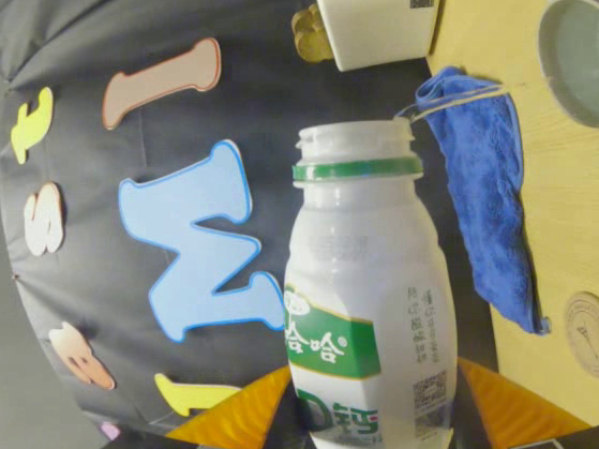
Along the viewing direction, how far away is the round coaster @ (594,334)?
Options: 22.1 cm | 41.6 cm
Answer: 22.1 cm
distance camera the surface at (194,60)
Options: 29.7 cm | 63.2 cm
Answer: 63.2 cm
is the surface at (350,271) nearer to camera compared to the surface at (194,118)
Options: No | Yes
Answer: Yes
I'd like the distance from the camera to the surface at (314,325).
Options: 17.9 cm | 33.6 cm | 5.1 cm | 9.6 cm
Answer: 9.6 cm
